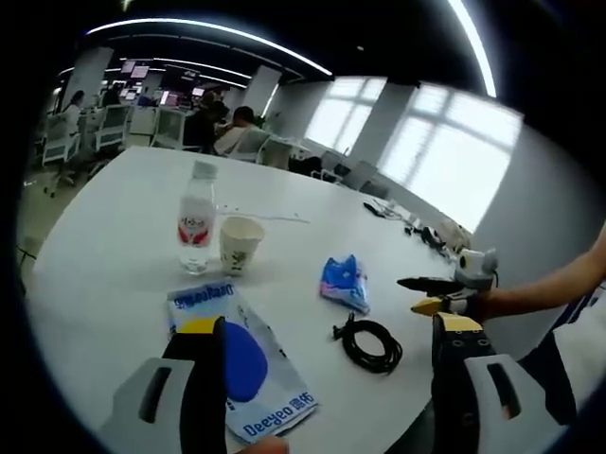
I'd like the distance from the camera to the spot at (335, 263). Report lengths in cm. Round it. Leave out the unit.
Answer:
46
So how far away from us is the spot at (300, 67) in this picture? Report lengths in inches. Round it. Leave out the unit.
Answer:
151
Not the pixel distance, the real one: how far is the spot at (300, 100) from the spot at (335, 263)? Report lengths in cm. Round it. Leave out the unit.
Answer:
554
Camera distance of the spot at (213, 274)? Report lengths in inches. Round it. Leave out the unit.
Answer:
11
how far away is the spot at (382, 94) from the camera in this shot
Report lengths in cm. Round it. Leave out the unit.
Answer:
273
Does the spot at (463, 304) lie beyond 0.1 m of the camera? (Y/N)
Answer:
Y
